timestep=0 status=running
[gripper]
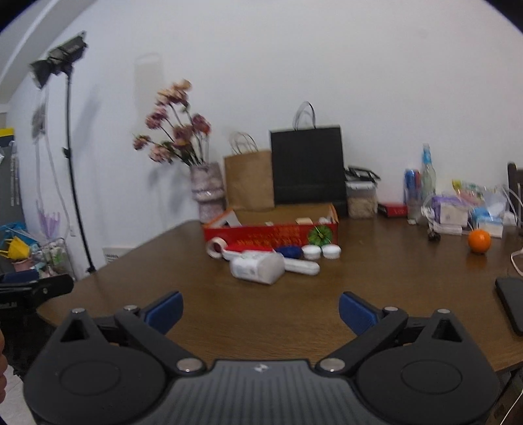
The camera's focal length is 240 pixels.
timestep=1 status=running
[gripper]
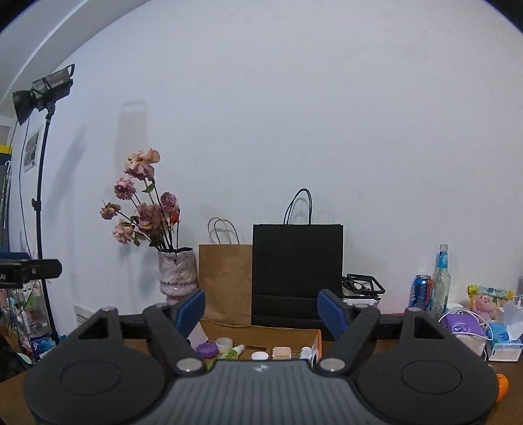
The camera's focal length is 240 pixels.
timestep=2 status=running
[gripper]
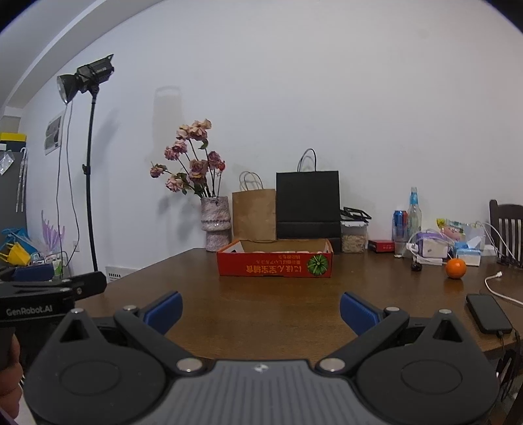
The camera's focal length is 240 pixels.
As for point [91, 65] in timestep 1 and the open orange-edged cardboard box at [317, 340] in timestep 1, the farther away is point [91, 65] in timestep 1.
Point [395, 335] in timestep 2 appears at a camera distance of 2.8 in.
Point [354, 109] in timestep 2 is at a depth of 36.6 in.
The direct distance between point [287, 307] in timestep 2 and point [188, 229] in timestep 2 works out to 34.2 in.
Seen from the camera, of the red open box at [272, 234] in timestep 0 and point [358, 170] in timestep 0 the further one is point [358, 170] in timestep 0.
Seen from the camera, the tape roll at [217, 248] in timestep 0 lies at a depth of 23.2 in.
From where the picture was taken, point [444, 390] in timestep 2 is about 1.4 in away.
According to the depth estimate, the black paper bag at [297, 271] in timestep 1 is 25.7 in from the camera.
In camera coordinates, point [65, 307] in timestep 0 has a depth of 15.1 in.
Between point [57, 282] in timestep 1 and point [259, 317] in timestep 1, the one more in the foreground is point [259, 317] in timestep 1.
